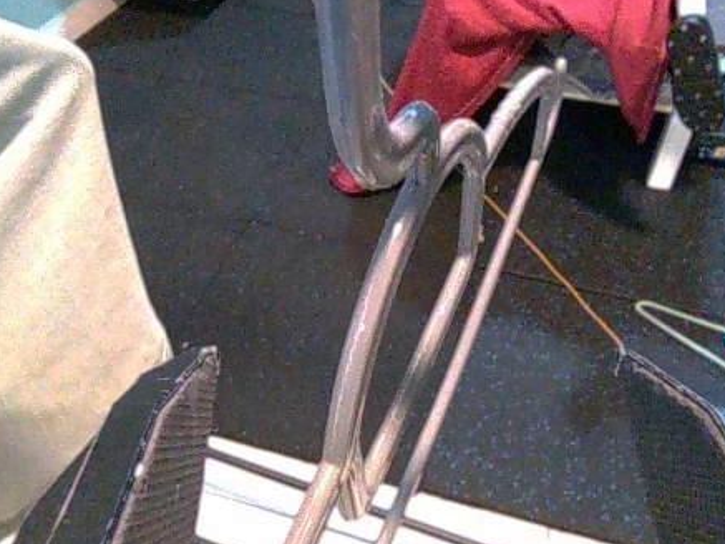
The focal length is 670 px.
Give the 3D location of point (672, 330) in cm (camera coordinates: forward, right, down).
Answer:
(117.7, 54.3, 10.3)

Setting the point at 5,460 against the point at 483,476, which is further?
the point at 483,476

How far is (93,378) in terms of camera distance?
343 millimetres

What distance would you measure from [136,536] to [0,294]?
26.1 cm

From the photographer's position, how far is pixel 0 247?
0.290 m

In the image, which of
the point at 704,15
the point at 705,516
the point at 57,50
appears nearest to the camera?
the point at 705,516

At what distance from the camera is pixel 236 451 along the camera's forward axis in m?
1.008

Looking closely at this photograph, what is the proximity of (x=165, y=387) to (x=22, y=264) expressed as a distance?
241mm

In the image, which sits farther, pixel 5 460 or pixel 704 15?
pixel 704 15

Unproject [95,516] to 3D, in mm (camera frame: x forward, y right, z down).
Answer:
(72, -28, 26)

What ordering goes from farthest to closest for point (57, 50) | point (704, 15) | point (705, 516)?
point (704, 15) → point (57, 50) → point (705, 516)

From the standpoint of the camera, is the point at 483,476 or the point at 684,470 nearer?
the point at 684,470

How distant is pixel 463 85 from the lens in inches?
46.28

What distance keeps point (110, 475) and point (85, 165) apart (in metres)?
0.254

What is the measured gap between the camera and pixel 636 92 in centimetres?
109.7

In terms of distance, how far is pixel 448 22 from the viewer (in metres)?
1.143

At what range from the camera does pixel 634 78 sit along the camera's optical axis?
108.5cm

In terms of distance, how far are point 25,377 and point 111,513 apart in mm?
280

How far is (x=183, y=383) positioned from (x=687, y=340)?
122.3cm

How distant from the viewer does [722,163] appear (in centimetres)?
150.8

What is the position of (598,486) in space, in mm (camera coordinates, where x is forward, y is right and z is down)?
(967, 339, 309)

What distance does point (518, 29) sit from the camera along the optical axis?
3.620 ft
